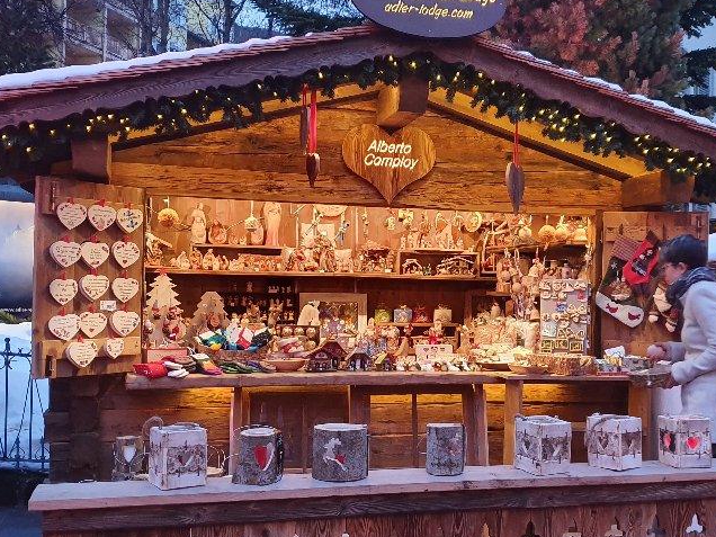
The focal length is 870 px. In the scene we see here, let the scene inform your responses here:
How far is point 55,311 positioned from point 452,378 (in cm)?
279

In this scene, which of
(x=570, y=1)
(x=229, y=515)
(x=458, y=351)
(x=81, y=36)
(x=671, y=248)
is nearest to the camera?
(x=229, y=515)

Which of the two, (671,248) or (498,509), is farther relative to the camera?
(671,248)

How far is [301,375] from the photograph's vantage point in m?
6.31

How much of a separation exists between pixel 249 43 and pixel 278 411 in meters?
2.71

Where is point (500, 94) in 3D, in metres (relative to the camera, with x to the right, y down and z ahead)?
(0.99, -1.21, 5.97)

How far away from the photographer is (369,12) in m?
5.53

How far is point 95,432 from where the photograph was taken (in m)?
6.30

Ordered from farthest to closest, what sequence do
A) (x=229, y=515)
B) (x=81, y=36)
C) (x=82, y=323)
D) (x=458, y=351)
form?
(x=81, y=36)
(x=458, y=351)
(x=82, y=323)
(x=229, y=515)

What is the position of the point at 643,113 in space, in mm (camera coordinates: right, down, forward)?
(2021, -1100, 6049)

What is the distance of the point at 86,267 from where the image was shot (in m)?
6.00

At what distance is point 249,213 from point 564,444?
4942 millimetres

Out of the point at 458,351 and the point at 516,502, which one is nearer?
the point at 516,502

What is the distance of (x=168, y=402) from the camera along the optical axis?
21.5 ft

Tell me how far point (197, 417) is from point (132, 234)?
1.44m

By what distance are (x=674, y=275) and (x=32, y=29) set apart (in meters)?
9.96

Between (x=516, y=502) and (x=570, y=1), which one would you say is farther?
(x=570, y=1)

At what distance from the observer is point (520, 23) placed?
466 inches

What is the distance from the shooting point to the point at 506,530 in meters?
3.66

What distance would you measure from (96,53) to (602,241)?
668 inches

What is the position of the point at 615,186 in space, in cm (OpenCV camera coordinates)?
(217, -69, 723)

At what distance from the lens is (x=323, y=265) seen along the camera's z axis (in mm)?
7659

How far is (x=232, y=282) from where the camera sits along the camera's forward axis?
8074 mm
